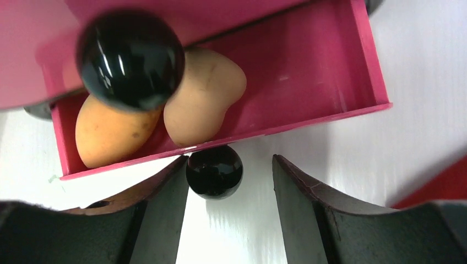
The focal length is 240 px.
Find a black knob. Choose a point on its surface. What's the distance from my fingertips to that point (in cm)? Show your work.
Where the fingertips would meet: pixel (229, 159), depth: about 15.0 cm
Black knob: pixel (130, 55), depth: about 6.4 cm
Ahead = object depth - fingertip depth = 6.4 - 15.0 = -8.6 cm
Right of the fingertips: about -2.6 cm
Down from the fingertips: about -3.8 cm
Distance = sqrt(ahead^2 + right^2 + down^2) = sqrt((-8.6)^2 + (-2.6)^2 + (-3.8)^2) = 9.8 cm
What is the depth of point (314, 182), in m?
0.098
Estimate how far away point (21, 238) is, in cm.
3.5
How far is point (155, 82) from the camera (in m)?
0.068
